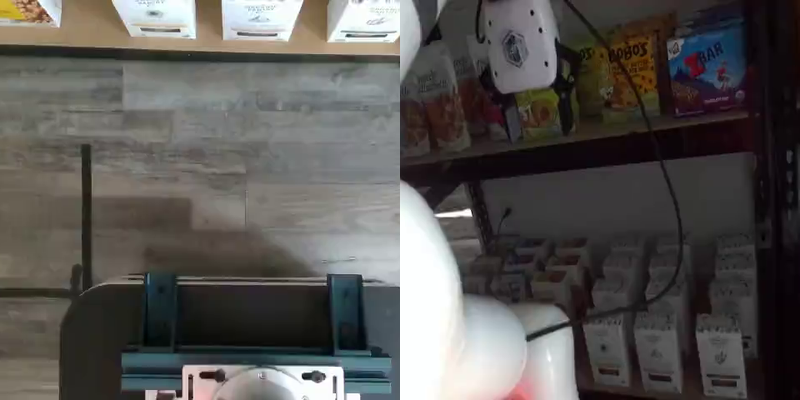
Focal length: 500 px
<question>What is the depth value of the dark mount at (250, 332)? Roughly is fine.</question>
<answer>64 cm</answer>
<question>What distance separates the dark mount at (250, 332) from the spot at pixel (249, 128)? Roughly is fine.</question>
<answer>47 cm</answer>
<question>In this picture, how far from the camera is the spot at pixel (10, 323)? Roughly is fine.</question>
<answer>101 cm</answer>
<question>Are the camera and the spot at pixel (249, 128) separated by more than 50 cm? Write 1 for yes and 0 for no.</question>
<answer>1</answer>
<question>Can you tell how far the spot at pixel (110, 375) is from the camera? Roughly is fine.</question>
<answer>66 cm</answer>
